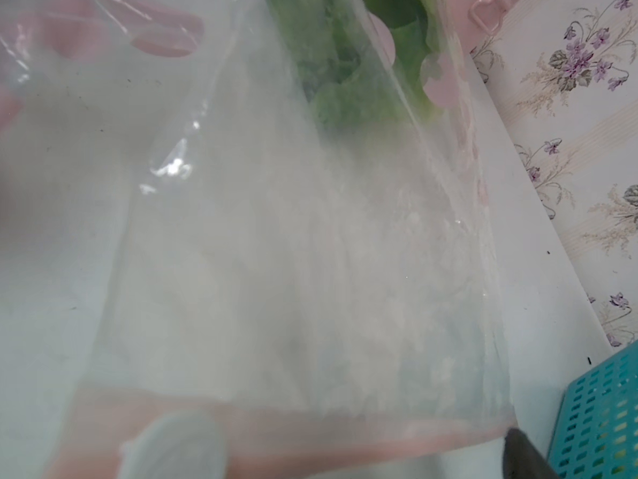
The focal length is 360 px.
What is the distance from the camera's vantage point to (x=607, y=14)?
16.46 inches

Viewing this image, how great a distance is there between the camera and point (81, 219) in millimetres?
140

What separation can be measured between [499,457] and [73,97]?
0.883 feet

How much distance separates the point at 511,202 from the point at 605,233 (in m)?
0.163

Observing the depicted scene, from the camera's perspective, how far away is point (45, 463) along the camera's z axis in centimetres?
11.1

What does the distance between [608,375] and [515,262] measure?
0.398ft

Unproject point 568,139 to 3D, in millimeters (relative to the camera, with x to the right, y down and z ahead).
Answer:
(356, -134, 456)

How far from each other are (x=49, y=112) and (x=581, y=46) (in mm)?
583

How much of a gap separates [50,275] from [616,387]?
0.309m

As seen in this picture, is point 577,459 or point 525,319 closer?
point 577,459

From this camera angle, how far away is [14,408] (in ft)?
0.370

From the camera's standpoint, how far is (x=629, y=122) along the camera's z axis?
0.400 m

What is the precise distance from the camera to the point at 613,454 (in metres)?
0.171

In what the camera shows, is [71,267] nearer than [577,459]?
Yes

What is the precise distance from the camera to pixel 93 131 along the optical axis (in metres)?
0.155

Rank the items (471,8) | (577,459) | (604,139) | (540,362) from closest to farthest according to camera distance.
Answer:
(577,459) → (540,362) → (471,8) → (604,139)

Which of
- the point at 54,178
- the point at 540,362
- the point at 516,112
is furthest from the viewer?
the point at 516,112

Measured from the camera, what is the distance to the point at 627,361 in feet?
0.738

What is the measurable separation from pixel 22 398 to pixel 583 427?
28.5 centimetres

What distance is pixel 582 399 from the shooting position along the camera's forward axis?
238 mm

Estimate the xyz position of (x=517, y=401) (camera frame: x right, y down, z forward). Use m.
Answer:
(0.143, 0.109, 0.235)

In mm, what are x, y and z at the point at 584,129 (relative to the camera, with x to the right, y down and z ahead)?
(369, -144, 441)

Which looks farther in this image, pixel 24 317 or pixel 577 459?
pixel 577 459
